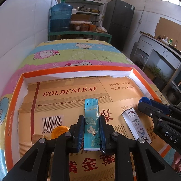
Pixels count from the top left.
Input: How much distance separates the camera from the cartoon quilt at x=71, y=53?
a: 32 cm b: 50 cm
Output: a: 32 cm
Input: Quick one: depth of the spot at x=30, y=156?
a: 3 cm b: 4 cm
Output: b: 4 cm
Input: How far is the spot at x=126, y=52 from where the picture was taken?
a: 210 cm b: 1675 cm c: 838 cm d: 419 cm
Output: a: 210 cm
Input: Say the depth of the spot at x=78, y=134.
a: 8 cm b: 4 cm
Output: a: 8 cm
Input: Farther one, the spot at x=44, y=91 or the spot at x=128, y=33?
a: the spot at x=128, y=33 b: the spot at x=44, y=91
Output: a: the spot at x=128, y=33
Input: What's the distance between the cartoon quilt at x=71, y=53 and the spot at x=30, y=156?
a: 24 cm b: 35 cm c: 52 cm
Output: b: 35 cm
